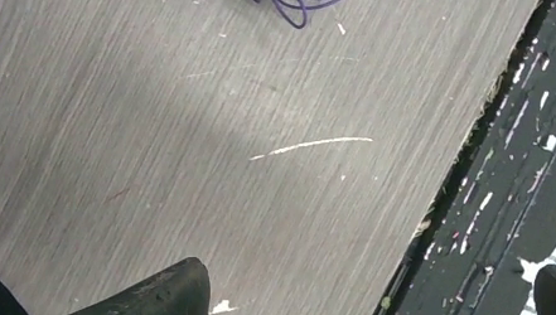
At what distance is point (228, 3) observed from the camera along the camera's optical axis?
331 mm

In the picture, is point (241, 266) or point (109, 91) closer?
point (109, 91)

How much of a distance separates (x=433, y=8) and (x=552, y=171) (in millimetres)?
156

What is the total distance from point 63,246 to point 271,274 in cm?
12.1

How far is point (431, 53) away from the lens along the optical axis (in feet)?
1.178

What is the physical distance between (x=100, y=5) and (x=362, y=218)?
0.199 metres

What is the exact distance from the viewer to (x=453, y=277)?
0.385 m

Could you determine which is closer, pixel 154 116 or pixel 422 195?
pixel 154 116

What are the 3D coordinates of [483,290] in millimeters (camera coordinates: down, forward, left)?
(101, 390, -156)

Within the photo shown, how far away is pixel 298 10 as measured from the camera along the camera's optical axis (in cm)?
33.8

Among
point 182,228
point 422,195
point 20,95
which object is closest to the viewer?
point 20,95

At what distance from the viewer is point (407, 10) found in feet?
1.155

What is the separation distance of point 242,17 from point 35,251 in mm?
176

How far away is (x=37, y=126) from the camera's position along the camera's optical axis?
0.321 metres

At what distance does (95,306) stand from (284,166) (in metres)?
0.242

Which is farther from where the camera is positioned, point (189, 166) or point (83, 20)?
point (189, 166)

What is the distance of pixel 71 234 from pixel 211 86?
11.6cm

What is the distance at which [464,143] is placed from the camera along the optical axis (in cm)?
37.4

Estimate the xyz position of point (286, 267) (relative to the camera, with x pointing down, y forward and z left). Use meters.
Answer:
(0.073, 0.359, -0.007)

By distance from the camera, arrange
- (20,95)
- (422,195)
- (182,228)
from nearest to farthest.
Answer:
(20,95) < (182,228) < (422,195)

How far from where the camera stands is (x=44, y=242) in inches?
12.94

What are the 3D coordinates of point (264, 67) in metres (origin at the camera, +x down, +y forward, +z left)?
(-0.054, 0.339, 0.006)

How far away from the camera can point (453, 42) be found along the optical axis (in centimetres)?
36.1
